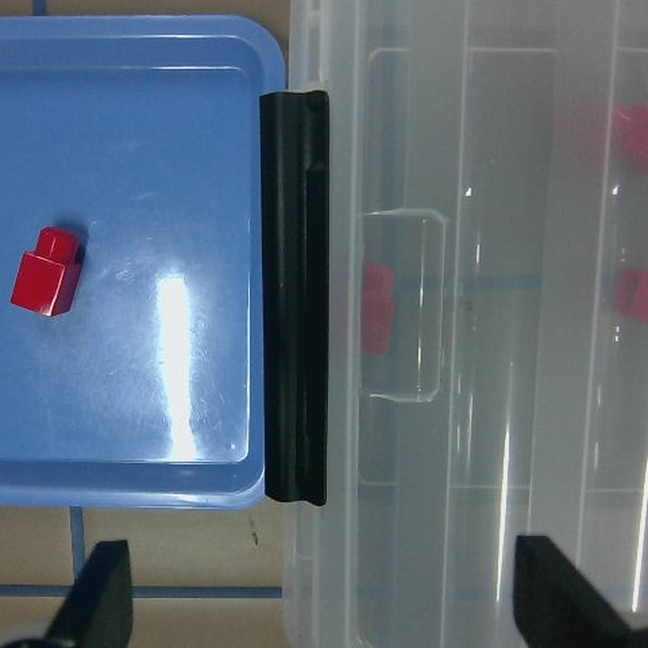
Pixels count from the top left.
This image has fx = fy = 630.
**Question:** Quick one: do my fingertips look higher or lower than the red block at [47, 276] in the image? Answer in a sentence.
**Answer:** The fingertips are lower in the image.

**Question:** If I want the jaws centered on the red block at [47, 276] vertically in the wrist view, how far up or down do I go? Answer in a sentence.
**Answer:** Go 6.1 cm up.

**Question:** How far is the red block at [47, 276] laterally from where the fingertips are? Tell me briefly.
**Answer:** Roughly 16.3 cm to the left.

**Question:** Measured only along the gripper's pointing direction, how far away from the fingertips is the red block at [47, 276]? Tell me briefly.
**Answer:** 26.6 cm more.

